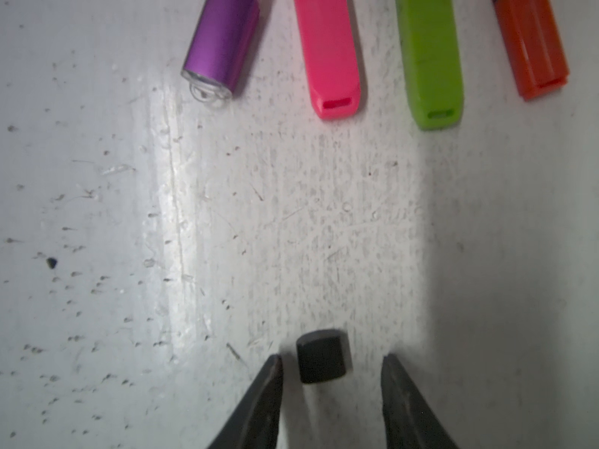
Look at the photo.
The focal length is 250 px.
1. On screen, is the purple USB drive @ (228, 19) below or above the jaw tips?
above
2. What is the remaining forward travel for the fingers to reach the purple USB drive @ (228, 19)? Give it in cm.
4.3
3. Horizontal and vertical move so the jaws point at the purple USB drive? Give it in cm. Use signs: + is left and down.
[+3.7, -10.7]
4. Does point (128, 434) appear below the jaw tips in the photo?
yes
